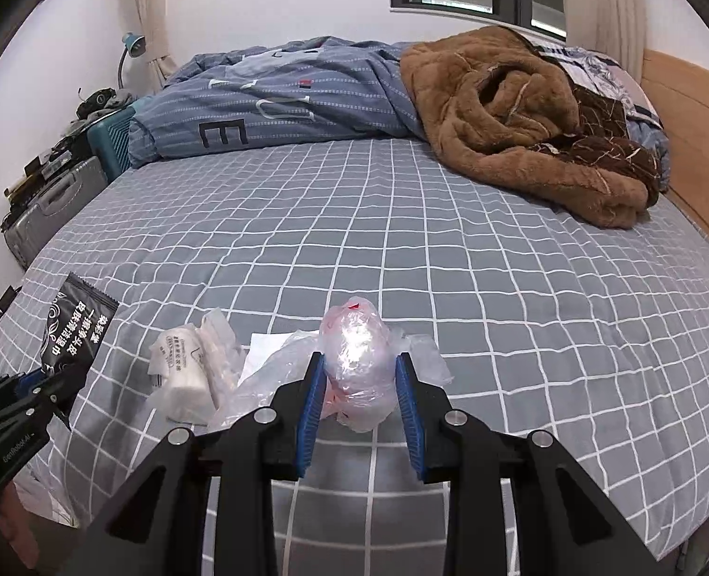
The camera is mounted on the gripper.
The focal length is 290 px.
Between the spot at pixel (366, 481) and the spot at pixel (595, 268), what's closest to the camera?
the spot at pixel (366, 481)
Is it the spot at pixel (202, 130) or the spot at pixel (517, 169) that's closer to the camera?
the spot at pixel (517, 169)
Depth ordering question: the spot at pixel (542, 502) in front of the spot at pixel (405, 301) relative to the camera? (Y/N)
Y
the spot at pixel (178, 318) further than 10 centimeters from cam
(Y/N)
Y
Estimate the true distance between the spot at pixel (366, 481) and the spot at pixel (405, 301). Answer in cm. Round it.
17 centimeters
